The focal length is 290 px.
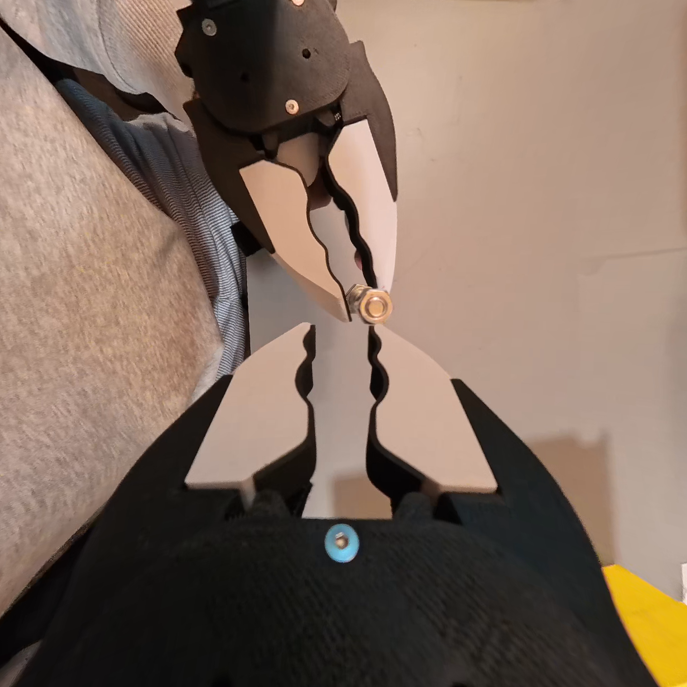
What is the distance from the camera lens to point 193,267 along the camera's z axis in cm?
25.5

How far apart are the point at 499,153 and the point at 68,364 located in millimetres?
394

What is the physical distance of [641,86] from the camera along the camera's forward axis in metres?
0.29

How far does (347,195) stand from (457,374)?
0.657 ft

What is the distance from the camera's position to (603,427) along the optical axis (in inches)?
11.81

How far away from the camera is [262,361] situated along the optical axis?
101 millimetres

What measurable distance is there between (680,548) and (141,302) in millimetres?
596

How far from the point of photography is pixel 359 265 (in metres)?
0.19

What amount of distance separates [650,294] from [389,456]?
39.3 centimetres

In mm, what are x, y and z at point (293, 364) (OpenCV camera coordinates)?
(-17, 7, 100)

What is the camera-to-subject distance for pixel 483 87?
0.27 metres

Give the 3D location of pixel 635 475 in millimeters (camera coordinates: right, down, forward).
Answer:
(309, 139, 307)

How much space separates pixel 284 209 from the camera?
0.471ft

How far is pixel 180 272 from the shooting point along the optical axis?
0.25 m

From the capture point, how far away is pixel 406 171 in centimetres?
26.5

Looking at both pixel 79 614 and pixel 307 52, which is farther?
pixel 307 52

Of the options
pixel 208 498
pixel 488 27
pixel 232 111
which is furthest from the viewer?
pixel 488 27

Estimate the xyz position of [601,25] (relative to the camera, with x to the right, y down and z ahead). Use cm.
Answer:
(25.2, -31.0, 28.1)

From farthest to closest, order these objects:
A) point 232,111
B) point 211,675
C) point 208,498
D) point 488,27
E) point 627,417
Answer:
point 627,417
point 488,27
point 232,111
point 208,498
point 211,675

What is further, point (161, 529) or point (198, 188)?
point (198, 188)

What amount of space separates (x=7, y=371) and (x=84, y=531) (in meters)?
0.15

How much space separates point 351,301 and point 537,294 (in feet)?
0.75

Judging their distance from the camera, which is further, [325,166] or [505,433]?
[325,166]
